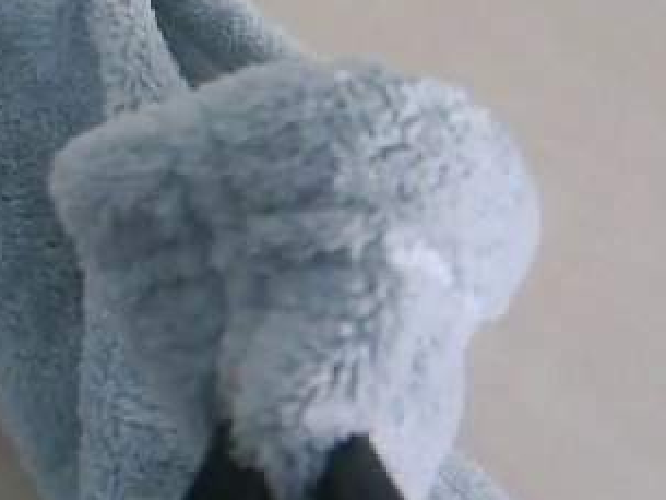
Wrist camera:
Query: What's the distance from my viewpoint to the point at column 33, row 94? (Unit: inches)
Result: Roughly 9.4 in from the viewpoint.
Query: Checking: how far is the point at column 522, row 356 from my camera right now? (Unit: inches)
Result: Estimated at 13.0 in.
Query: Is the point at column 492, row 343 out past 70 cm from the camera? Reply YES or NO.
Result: NO
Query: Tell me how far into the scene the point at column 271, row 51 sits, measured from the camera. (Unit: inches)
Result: Around 11.8 in.
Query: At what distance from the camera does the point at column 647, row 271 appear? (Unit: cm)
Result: Maybe 35.3 cm.
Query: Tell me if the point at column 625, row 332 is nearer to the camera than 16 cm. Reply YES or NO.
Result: NO
